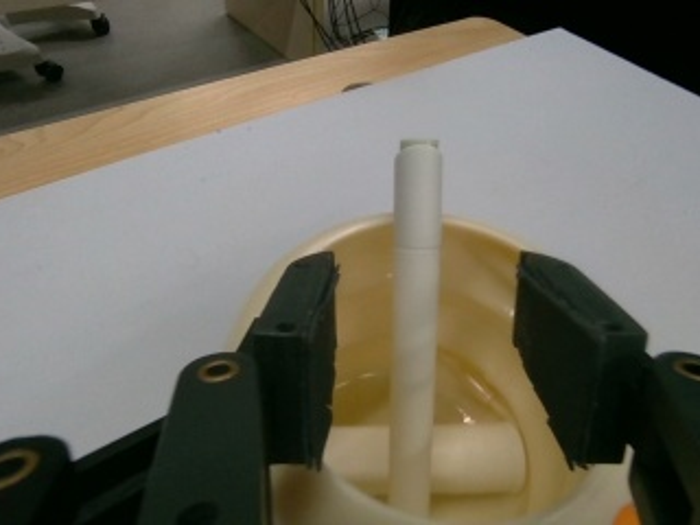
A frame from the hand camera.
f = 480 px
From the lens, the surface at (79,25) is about 176.9 centimetres away.
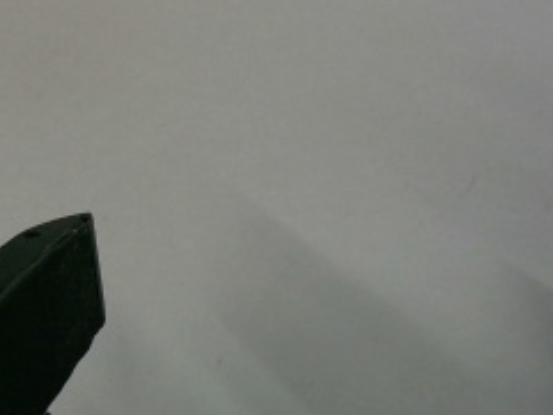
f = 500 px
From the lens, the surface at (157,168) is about 15.9 centimetres away.
